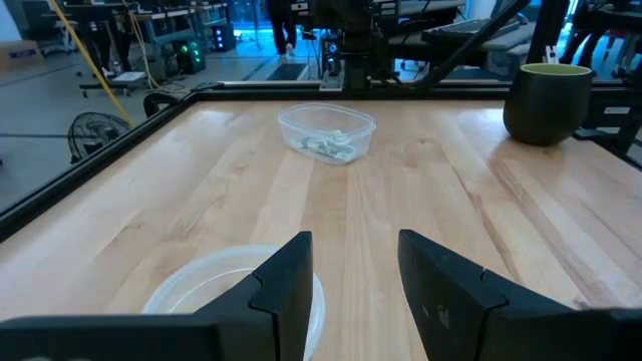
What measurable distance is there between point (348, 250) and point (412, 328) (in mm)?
92

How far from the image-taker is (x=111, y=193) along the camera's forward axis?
402 millimetres

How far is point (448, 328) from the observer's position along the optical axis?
73mm

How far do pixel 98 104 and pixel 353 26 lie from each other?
163.45 inches

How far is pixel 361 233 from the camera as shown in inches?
12.57

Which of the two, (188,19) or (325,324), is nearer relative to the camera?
(325,324)

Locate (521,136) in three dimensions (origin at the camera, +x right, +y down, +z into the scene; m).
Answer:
(0.301, -0.072, 0.492)

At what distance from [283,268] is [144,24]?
5.398 metres

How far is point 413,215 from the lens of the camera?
0.343 metres

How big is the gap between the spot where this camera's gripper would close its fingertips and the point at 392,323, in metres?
0.151

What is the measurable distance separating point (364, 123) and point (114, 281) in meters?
0.360

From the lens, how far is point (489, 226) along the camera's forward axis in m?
0.322

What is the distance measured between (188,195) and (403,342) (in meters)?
0.294

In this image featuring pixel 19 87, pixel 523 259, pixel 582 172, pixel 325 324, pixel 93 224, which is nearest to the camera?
pixel 325 324

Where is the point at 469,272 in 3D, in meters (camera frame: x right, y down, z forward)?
(0.033, 0.020, 0.073)

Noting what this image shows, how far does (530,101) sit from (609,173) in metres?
0.135

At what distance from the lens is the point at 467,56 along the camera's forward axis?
0.668 meters

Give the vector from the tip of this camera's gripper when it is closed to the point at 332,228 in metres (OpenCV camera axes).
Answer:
(-0.001, 0.025, 0.219)

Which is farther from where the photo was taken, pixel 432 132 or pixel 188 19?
pixel 188 19

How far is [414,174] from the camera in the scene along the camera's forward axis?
41.6cm

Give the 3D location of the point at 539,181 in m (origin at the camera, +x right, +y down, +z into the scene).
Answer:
(0.262, -0.004, 0.392)

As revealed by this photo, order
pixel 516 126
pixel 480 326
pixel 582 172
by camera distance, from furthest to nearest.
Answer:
pixel 516 126 > pixel 582 172 > pixel 480 326

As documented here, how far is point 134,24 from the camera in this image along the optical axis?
4117 mm

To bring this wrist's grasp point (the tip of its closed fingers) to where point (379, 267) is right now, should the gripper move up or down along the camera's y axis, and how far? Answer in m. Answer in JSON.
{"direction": "down", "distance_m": 0.053}

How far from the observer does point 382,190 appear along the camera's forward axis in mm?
387

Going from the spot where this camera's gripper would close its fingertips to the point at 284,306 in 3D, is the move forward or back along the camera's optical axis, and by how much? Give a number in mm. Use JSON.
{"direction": "back", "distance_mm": 46}

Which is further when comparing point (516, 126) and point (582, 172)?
point (516, 126)
